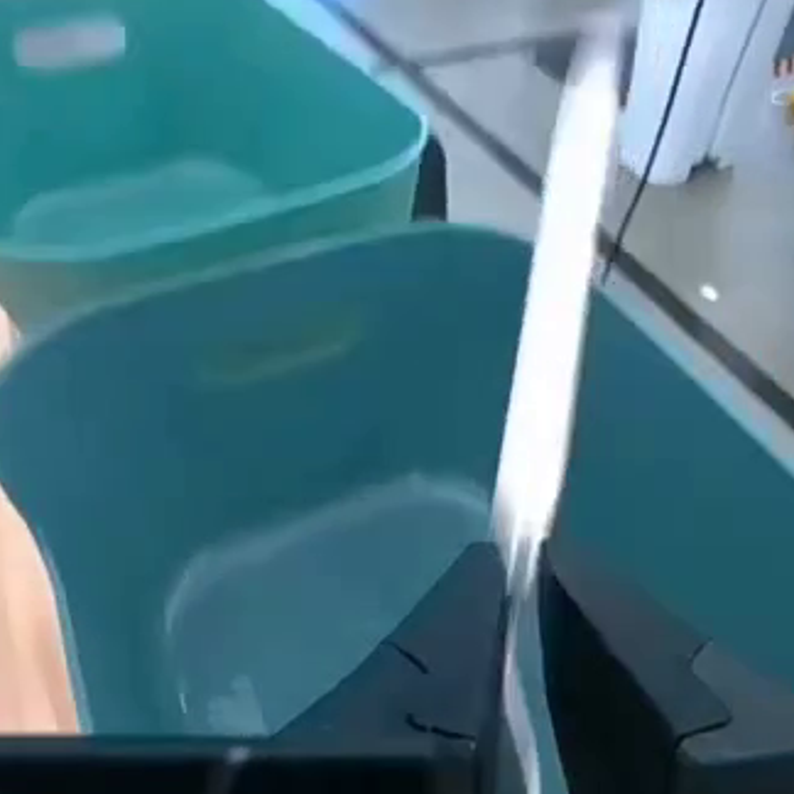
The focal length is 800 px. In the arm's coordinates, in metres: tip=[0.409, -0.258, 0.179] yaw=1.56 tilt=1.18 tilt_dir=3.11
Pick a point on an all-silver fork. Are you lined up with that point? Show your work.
All-silver fork: at (555, 354)
Going straight down, the gripper lands at: (529, 568)
Gap right in the picture ≈ 0.004 m
Gap up in the picture ≈ 0.027 m
Picture right, in the arm's axes = (cos(yaw), sin(yaw)) = (cos(1.56), sin(1.56)) = (0.011, 1.000)
Picture up, in the arm's axes = (-sin(yaw), cos(yaw)) = (-1.000, 0.011)
Move = gap right · picture right + gap up · picture up = 0.004 · (0.011, 1.000) + 0.027 · (-1.000, 0.011) = (-0.027, 0.004) m
New position = tip + move = (0.409, -0.258) + (-0.027, 0.004) = (0.382, -0.254) m
Distance to move = √((-0.027)² + 0.004²) = 0.027 m
Lined up (within 0.02 m)? 0.027 ≥ 0.02, so no
